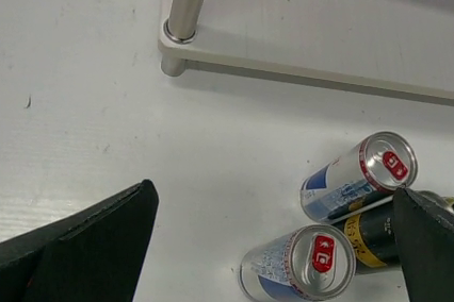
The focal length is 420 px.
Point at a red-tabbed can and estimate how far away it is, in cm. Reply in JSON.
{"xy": [362, 177], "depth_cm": 33.7}
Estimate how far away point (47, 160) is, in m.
0.367
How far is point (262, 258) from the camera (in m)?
0.332
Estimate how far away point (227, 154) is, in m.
0.432
